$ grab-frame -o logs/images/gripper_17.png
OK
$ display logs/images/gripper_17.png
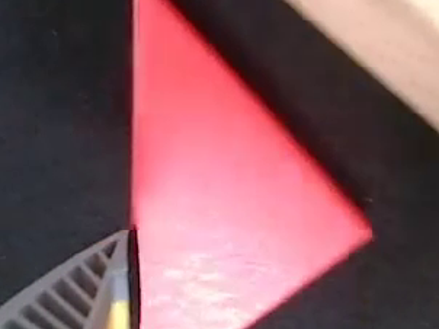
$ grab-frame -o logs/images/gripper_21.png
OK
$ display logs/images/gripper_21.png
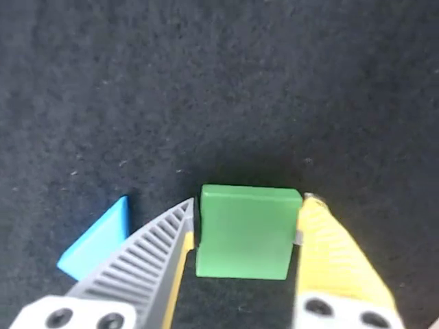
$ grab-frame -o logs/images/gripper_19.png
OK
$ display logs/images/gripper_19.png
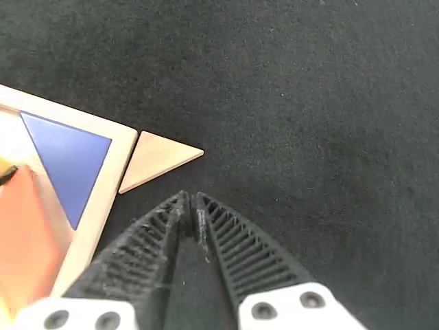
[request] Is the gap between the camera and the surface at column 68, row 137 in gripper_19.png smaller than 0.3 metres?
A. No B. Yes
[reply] B
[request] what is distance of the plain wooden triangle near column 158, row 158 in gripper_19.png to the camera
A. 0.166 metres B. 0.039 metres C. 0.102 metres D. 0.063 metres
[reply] A
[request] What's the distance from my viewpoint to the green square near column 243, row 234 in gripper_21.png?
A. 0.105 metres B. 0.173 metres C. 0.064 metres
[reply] A
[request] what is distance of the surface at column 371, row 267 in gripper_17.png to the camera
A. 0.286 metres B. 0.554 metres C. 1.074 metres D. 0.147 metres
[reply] D
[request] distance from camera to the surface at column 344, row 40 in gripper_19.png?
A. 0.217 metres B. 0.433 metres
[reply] A
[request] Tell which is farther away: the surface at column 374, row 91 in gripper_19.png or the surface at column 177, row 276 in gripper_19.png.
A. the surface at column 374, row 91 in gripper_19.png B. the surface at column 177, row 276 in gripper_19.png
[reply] A
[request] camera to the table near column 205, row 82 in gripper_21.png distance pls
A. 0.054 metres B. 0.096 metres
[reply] B
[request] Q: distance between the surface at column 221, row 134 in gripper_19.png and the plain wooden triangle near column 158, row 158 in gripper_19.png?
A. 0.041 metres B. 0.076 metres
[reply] A
